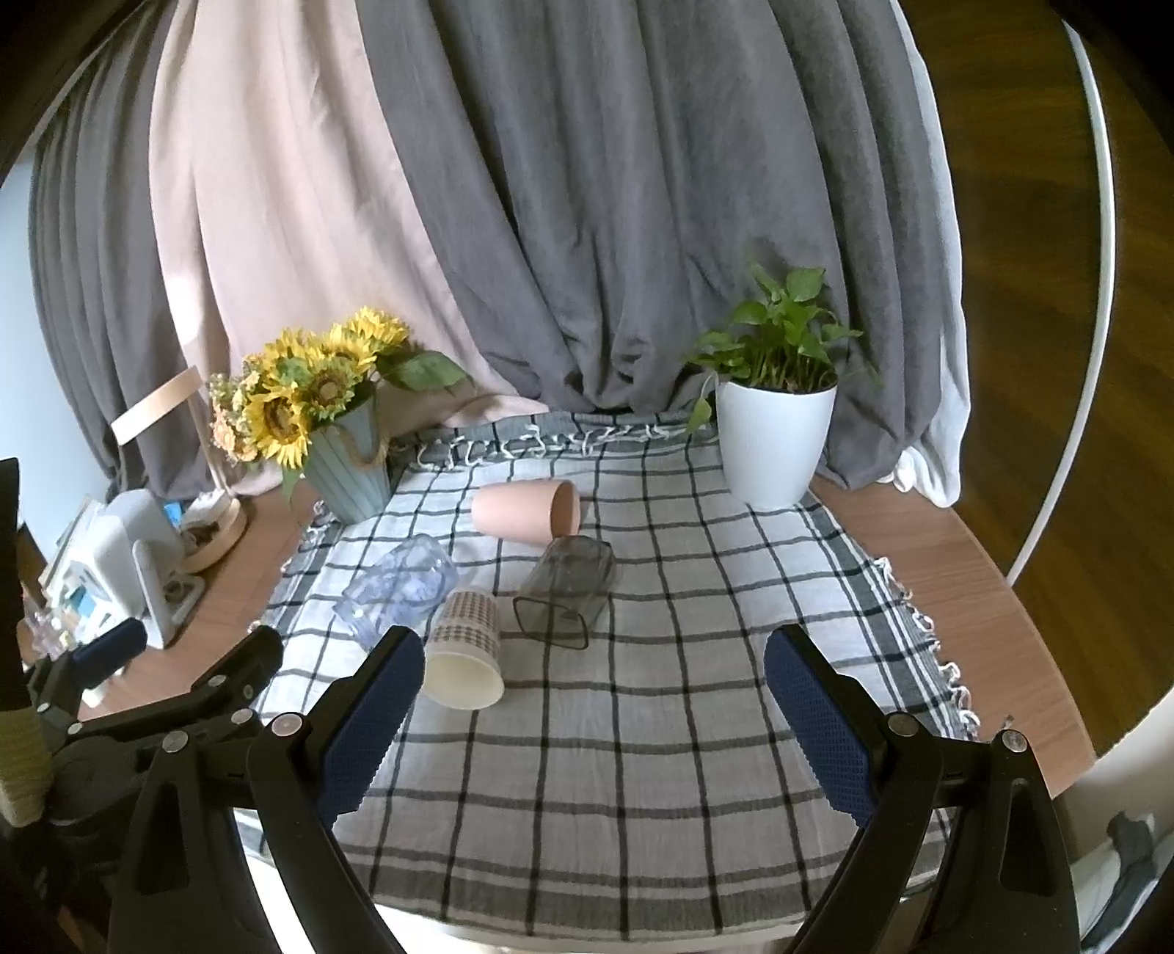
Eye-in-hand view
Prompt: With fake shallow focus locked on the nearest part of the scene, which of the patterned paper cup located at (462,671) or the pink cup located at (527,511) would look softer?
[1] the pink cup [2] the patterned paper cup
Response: 1

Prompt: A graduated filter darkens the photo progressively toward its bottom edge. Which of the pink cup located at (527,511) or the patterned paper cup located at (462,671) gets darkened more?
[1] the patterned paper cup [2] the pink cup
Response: 1

